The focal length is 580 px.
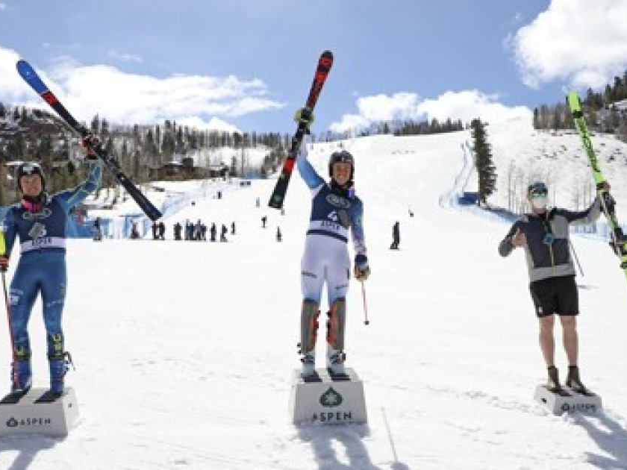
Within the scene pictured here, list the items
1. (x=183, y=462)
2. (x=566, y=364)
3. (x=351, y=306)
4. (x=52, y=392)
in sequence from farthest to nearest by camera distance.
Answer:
(x=351, y=306) → (x=566, y=364) → (x=52, y=392) → (x=183, y=462)

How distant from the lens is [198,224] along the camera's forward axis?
42017mm

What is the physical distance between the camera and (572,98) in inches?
279

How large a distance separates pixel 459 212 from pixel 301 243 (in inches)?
1290

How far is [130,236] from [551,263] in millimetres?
39707

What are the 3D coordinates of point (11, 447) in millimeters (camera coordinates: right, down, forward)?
(-2313, 1633, 4428)

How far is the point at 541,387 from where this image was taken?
549cm

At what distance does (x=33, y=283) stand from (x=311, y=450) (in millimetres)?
2919

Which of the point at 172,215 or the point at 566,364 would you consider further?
the point at 172,215

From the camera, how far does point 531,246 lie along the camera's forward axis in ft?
19.0

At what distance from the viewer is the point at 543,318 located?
562cm

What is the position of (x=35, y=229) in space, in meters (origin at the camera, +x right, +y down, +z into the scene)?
(-2.55, -0.05, 5.30)

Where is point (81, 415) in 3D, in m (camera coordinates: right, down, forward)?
(-2.07, 1.61, 5.16)

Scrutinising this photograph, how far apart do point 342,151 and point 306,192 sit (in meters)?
62.7

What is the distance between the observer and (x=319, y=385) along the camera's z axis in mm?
4867

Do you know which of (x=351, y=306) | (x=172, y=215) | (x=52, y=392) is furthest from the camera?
(x=172, y=215)

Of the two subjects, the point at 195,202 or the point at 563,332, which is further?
the point at 195,202

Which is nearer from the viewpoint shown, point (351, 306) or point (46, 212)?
point (46, 212)

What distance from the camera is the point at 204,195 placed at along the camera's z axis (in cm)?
7613

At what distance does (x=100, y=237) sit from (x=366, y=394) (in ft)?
115

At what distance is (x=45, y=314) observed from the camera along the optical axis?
17.3ft

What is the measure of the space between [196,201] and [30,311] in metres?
63.8

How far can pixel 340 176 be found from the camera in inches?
224
